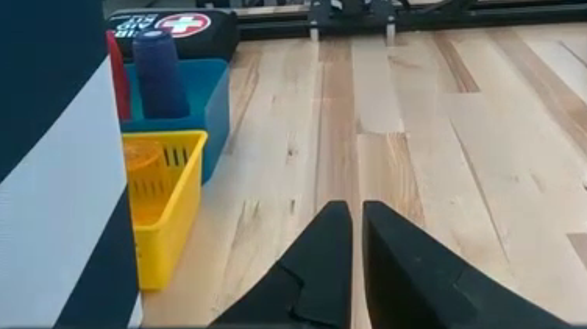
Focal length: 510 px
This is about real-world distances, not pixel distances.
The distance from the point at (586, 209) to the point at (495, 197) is 60 mm.
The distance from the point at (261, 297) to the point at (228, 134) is 418 mm.
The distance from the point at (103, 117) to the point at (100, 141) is 10 mm.
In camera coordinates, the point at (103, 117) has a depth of 209 mm.
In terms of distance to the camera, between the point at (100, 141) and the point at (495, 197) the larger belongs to the point at (495, 197).
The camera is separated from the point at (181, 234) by 345 mm.
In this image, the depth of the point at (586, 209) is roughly 343 mm.
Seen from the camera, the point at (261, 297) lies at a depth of 65 mm.
